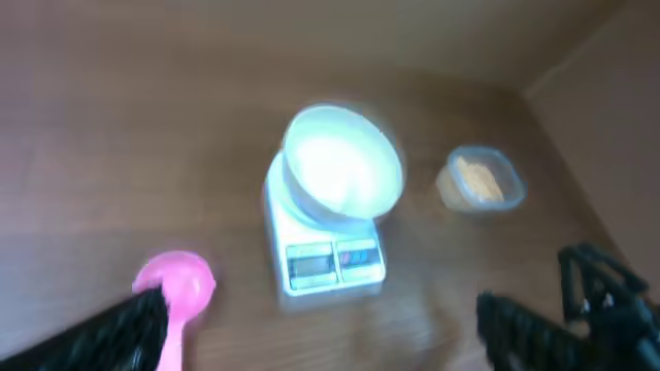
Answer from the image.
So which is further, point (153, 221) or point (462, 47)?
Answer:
point (462, 47)
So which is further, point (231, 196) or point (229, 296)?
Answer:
point (231, 196)
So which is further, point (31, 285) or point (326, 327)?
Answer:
point (326, 327)
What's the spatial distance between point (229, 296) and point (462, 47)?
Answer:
around 74.4 cm
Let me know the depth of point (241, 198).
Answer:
around 45.0 cm
